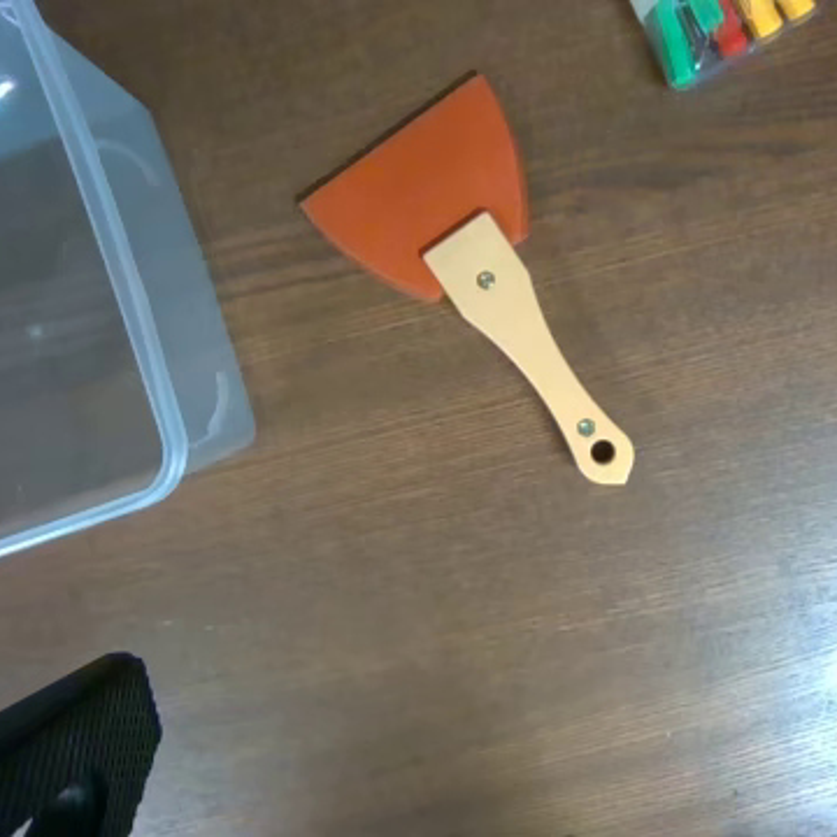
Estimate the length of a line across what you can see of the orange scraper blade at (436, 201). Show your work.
Real size: about 8.5 cm
Edge pixels: (356, 259), (515, 145)
Size in pixels = sqrt((515 - 356)^2 + (259 - 145)^2) = 196 px
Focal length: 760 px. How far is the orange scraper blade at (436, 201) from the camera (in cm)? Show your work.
Depth = focal length * real size / size in pixels = 760 * 8.5 / 196 = 33.0 cm
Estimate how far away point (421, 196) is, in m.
0.33
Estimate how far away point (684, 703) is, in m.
0.35
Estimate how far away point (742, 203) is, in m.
0.33
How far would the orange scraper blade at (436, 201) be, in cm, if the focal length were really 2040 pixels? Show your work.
Depth = focal length * real size / size in pixels = 2040 * 8.5 / 196 = 88.5 cm
